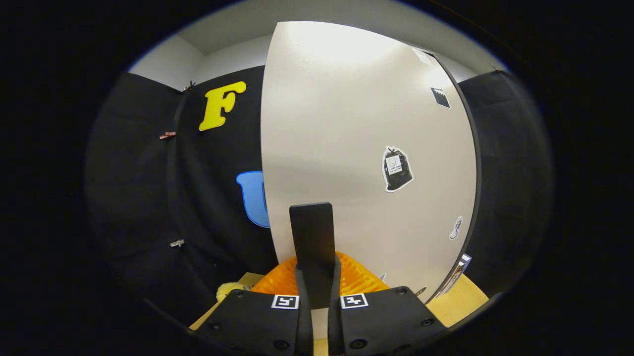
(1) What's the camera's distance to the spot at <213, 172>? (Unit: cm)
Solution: 63.7 centimeters
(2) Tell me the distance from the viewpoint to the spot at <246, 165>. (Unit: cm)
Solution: 64.8 centimeters
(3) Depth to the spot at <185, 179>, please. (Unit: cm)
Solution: 61.1 centimeters
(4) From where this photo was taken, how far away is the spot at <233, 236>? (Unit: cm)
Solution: 66.0 centimeters
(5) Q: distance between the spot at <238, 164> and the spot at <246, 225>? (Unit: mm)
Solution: 313 millimeters
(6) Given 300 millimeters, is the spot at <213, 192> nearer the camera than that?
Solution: No
